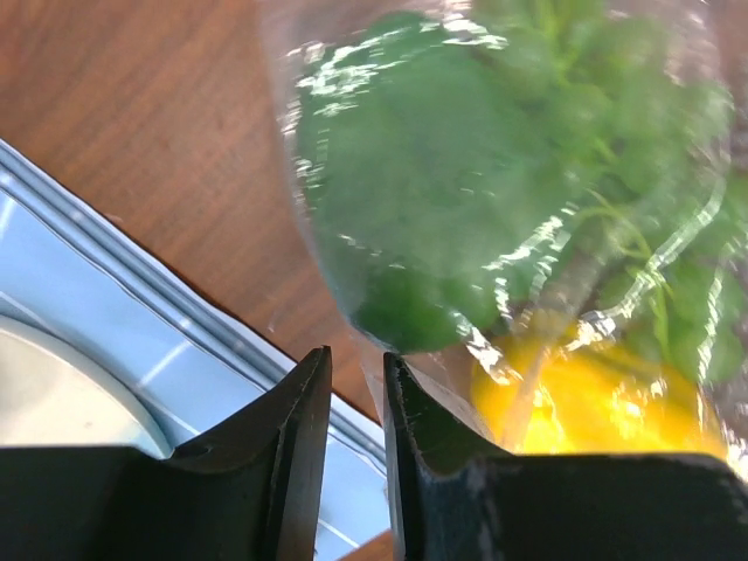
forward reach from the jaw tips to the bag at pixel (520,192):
5.4 cm
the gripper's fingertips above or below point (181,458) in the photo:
above
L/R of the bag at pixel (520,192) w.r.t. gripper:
right
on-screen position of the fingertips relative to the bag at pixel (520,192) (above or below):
below
